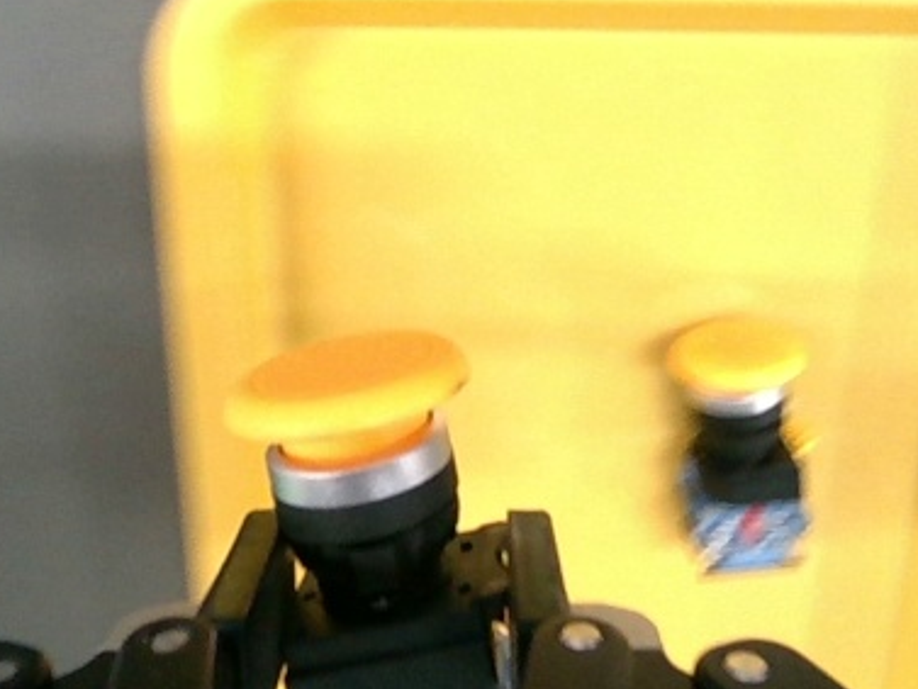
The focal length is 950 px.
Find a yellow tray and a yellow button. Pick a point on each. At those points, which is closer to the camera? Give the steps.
Yellow tray: pixel (549, 157), depth ≈ 28.8 cm
Yellow button: pixel (354, 398), depth ≈ 14.5 cm
Depths: 14.5 < 28.8
Closer to the camera: yellow button
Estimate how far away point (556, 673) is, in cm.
10.9
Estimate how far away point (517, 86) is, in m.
0.282
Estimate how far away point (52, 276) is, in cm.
30.8
